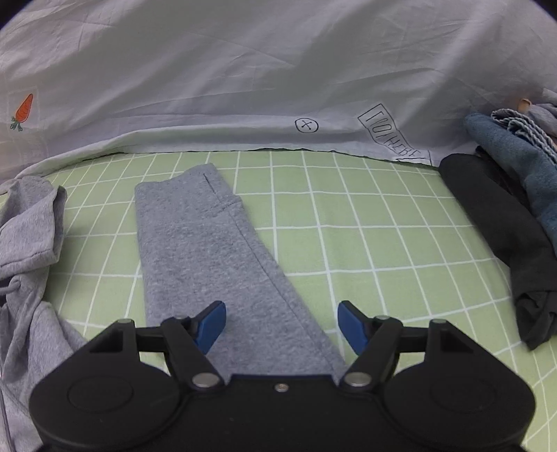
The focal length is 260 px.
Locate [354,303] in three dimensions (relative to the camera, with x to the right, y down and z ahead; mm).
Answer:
(50, 45, 177)

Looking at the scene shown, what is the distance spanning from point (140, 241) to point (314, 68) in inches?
10.21

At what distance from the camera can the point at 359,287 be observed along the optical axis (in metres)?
0.19

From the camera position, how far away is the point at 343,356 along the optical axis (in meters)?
0.15

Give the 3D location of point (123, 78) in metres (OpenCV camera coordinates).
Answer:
(-0.208, -0.211, 0.237)

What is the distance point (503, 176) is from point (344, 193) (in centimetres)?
19.2

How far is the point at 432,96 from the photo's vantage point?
23.9 centimetres

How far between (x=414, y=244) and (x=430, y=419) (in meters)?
0.20

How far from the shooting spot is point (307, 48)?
229 millimetres

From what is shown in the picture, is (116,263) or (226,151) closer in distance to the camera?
(116,263)

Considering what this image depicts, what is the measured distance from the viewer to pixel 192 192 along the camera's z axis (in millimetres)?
244

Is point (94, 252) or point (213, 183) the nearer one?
point (94, 252)

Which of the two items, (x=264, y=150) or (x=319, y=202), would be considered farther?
(x=264, y=150)

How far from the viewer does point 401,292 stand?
18.3 centimetres

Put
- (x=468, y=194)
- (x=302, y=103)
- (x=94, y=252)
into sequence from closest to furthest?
(x=94, y=252)
(x=468, y=194)
(x=302, y=103)

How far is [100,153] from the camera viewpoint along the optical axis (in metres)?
0.29

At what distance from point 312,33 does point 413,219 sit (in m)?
0.23

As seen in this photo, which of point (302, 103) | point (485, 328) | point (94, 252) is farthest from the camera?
point (302, 103)

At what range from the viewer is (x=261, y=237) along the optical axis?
214 mm

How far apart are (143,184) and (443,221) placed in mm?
328

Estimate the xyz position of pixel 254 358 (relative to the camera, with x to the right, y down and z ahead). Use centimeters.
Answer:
(-1.8, 7.1, 14.6)

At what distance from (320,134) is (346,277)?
0.643 ft

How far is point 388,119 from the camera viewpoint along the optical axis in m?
0.29
